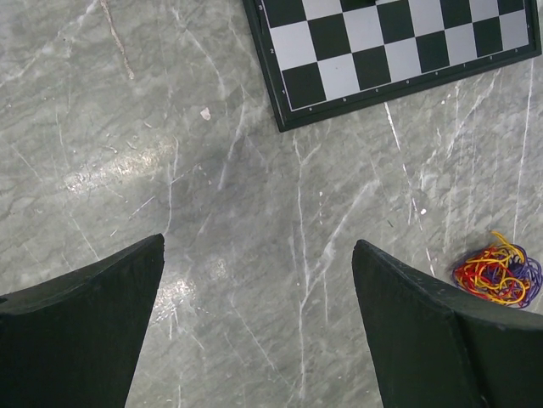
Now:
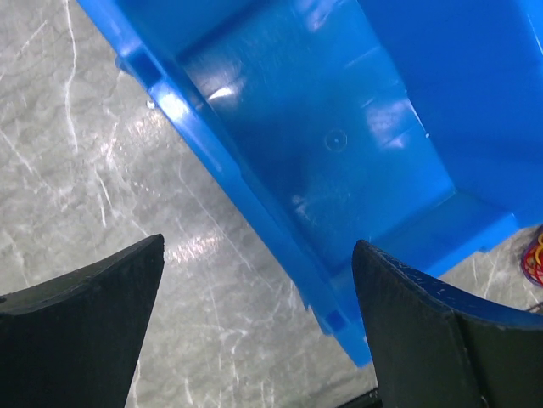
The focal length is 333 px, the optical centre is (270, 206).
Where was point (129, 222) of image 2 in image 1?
[189, 336]
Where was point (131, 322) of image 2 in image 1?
on the gripper
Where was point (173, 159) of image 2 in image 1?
[228, 290]
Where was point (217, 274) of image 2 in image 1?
[249, 375]
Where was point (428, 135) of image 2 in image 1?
hidden
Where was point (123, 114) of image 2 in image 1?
[197, 259]
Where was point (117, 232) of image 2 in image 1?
[179, 344]
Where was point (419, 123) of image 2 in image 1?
hidden
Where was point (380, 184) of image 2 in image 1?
hidden
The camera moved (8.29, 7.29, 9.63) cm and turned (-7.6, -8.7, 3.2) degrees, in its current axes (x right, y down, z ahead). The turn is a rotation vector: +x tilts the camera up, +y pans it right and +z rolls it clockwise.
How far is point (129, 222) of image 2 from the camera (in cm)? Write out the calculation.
Same point in image 1: (189, 336)
Lens distortion: small
With the camera's turn undone = (189, 336) rotated by (7.6, 8.7, -3.2) degrees = (249, 288)
Parallax in x = 249 − 129 = 120 px
Pixels from centre = 249 − 270 = -21 px
Depth = (focal length × move right − pixels from centre × move ahead) ÷ parallax = (333 × 8.29 − (-21) × 9.63) ÷ 120 = (2760.57 − (-202.23)) ÷ 120 = 2962.8 ÷ 120 = 24.7 cm
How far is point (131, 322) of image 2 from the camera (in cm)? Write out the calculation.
Same point in image 1: it moves with the camera, so can't triangulate
Depth ≈ 11.5 cm
